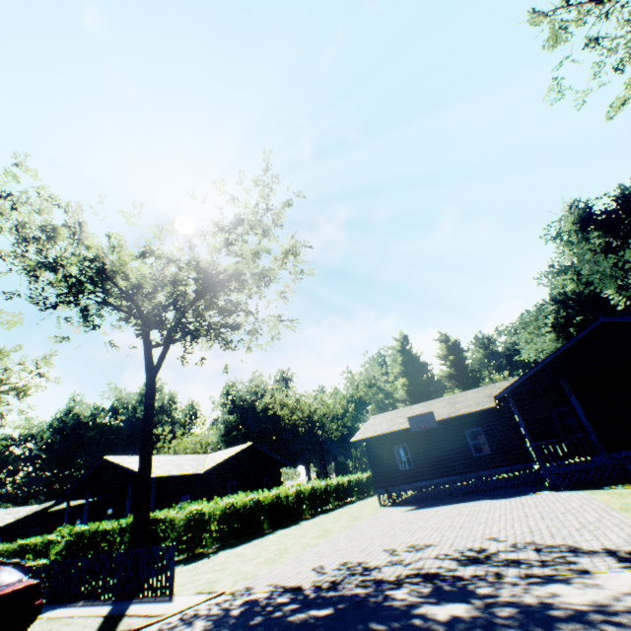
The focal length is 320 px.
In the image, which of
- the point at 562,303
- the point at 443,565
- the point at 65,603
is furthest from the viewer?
the point at 562,303

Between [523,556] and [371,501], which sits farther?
[371,501]

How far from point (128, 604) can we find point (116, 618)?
130 cm

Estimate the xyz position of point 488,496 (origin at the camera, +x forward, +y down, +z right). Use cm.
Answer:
(1680, 963, 921)

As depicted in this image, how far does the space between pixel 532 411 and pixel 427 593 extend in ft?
58.6

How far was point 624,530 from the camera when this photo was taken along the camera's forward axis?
283 inches

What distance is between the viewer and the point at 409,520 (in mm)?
14273

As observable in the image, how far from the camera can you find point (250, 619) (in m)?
6.09

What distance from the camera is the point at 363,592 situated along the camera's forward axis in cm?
654

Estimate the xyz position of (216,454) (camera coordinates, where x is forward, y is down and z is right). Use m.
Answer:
(30.95, 13.59, -9.72)

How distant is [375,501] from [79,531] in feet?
71.5

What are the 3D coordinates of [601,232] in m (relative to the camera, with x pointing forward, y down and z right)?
(29.42, -7.77, 26.71)

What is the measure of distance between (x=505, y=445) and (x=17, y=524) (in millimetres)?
59468

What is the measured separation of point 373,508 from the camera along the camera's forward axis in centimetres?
2205

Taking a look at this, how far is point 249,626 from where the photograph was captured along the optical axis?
5785 mm

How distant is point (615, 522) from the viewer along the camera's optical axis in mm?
7977

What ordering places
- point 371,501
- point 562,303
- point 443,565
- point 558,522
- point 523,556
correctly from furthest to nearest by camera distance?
point 562,303 → point 371,501 → point 558,522 → point 443,565 → point 523,556

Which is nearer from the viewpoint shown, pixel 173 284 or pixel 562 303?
pixel 173 284

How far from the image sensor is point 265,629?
5523 mm

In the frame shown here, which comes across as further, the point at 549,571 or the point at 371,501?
the point at 371,501

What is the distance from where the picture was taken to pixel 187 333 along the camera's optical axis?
15.6 metres

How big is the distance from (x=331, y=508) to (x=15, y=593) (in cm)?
2545

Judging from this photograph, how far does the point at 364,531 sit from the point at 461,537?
214 inches
